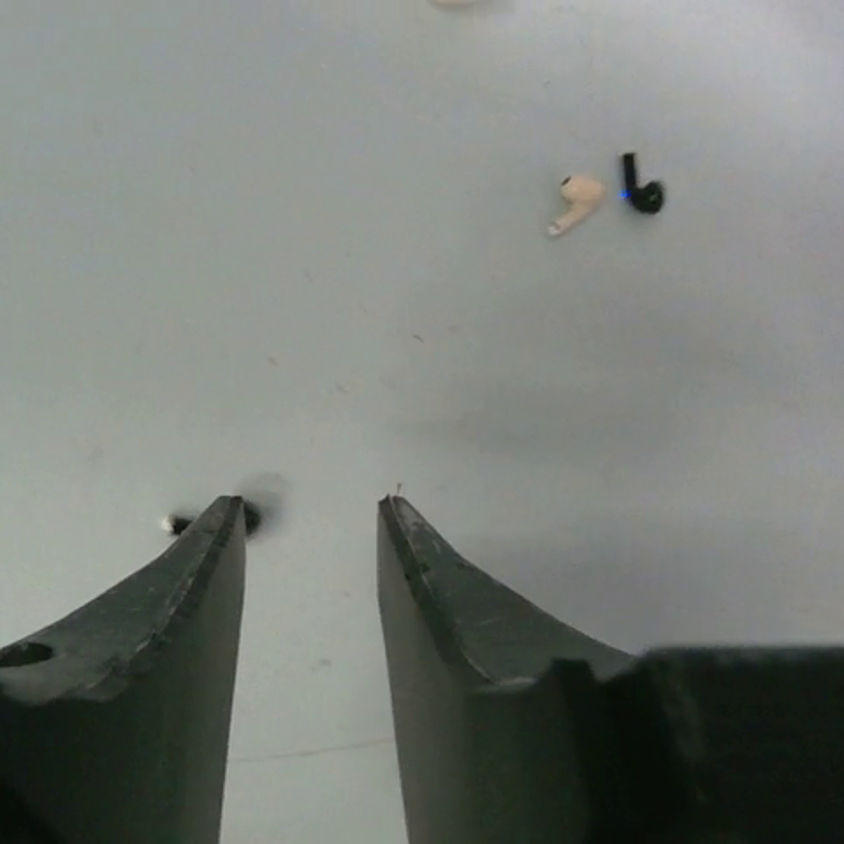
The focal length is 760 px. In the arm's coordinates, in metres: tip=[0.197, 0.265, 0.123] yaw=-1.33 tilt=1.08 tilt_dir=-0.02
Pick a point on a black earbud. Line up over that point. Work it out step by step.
Black earbud: pixel (646, 194)
Going straight down, the gripper lands at: (171, 517)
Error right in the image ≈ 0.217 m
Error up in the image ≈ 0.150 m
Image right, in the arm's axes = (cos(yaw), sin(yaw)) = (cos(-1.33), sin(-1.33)) = (0.238, -0.971)
Image up, in the arm's axes = (-sin(yaw), cos(yaw)) = (0.971, 0.238)
Move = error right * image right + error up * image up = 0.217 * (0.238, -0.971) + 0.150 * (0.971, 0.238) = (0.197, -0.175) m
New position = tip + move = (0.197, 0.265) + (0.197, -0.175) = (0.394, 0.090) m
Distance to move = sqrt(0.197^2 + (-0.175)^2) = 0.264 m
Lined up before the move (within 0.02 m)? 0.264 >= 0.02, so no
